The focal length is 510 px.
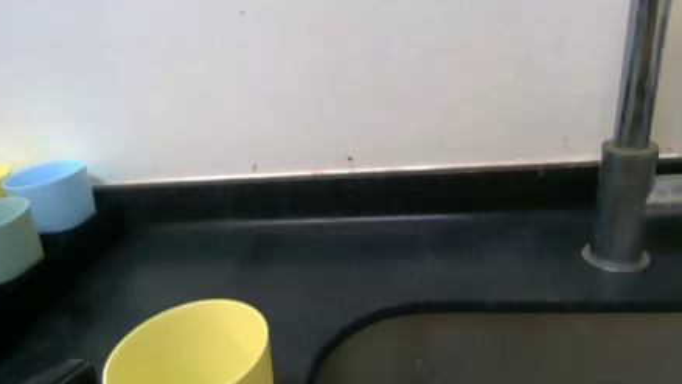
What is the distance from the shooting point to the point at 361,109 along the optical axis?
19.63 inches

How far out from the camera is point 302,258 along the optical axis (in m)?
0.445

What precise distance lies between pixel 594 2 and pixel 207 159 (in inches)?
15.40

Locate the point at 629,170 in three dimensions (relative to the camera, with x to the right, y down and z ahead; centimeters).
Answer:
(20.6, -1.5, 36.0)

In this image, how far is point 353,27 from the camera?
471 millimetres

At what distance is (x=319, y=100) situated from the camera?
50.1 cm

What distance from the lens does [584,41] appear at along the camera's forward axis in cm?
44.5

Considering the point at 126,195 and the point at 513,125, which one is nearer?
the point at 513,125

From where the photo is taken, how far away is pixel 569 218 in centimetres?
44.4

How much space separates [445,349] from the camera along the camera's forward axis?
331 millimetres

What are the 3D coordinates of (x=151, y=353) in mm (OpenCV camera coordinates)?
(-95, 81, 252)

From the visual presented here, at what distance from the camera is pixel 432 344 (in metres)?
0.335

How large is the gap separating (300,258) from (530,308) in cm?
19.4

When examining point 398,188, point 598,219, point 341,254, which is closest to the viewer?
point 598,219

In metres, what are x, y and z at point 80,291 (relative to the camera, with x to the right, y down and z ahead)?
(-0.232, 0.089, 0.448)

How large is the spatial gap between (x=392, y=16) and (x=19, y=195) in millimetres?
378

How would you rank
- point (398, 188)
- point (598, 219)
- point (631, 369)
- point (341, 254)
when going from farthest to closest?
point (398, 188)
point (341, 254)
point (598, 219)
point (631, 369)

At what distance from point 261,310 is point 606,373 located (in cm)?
24.4

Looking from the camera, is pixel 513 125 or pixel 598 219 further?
pixel 513 125

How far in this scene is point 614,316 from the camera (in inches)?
12.87

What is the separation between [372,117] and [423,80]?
60mm

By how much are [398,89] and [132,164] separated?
0.299m

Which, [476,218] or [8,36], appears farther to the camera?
[8,36]
